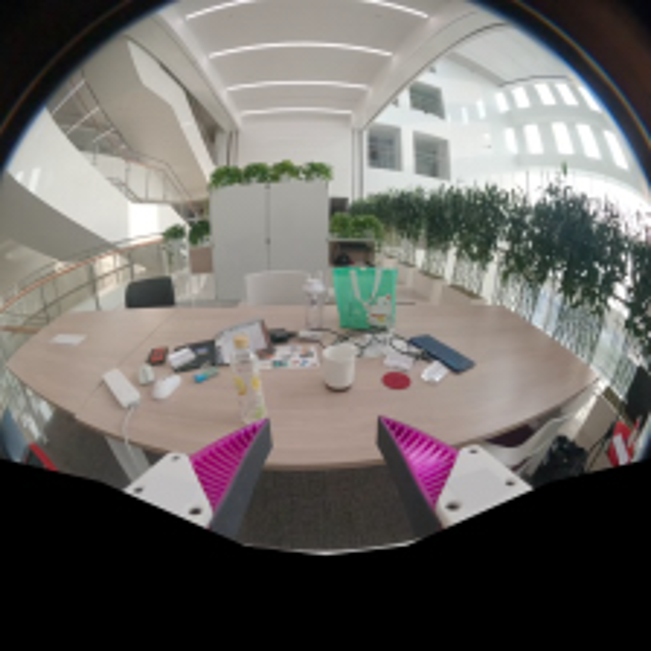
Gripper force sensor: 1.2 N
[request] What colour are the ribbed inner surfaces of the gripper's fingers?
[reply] Magenta pink
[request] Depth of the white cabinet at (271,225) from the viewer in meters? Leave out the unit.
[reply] 3.11
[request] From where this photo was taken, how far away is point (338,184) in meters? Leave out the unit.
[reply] 7.49
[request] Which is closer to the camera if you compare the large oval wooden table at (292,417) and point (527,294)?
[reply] large oval wooden table at (292,417)
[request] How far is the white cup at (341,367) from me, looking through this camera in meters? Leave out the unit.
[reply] 0.65
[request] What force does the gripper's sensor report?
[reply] 1.2 N
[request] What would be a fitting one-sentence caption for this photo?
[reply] A robot gripper faces a cluttered wooden table in a bright, plant-lined atrium.
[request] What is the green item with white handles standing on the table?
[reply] A tote bag
